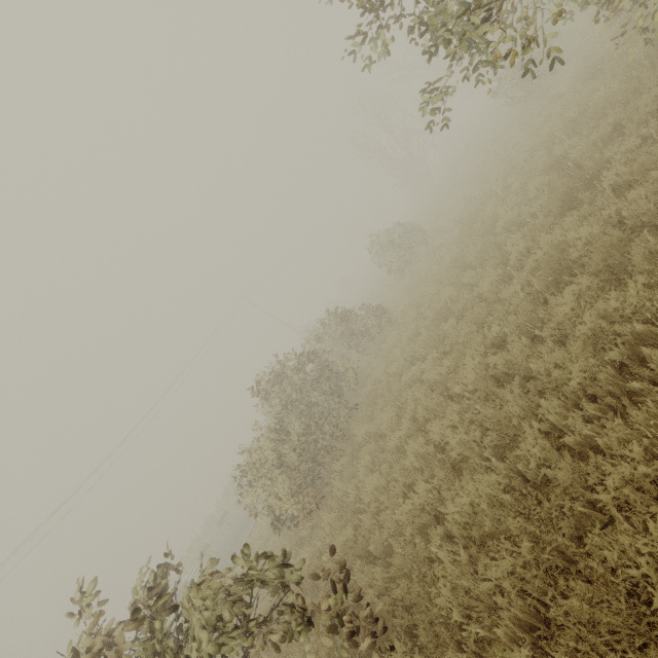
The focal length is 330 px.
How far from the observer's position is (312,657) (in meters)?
3.65

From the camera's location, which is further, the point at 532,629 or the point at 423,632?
the point at 423,632

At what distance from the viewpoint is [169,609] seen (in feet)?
11.5

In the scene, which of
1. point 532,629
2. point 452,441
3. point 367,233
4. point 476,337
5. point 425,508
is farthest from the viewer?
point 367,233

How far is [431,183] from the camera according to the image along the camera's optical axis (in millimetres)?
33594

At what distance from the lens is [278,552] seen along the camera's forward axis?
9336mm

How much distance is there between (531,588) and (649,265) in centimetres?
385

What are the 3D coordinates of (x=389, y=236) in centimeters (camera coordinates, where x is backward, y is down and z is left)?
(-1730, -484, -316)

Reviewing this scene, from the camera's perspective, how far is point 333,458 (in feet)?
33.6

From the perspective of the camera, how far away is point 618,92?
7.33 m

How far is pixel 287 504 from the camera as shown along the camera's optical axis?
8305mm

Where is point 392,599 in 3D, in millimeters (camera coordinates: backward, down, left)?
(-4453, 3667, -856)

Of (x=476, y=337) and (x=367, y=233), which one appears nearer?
(x=476, y=337)

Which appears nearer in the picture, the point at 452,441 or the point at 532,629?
the point at 532,629

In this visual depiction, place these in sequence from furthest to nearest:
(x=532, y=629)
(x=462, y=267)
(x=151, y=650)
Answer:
(x=462, y=267), (x=151, y=650), (x=532, y=629)

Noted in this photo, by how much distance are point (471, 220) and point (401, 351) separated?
5.31 metres

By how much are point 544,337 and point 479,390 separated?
1311 mm

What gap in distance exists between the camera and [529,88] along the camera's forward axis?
14.8 metres

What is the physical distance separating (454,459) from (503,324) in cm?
263

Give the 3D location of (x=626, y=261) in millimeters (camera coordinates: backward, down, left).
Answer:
(-4219, -864, -3817)

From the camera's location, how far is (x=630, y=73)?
7160 millimetres

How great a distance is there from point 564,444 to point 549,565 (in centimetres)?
136
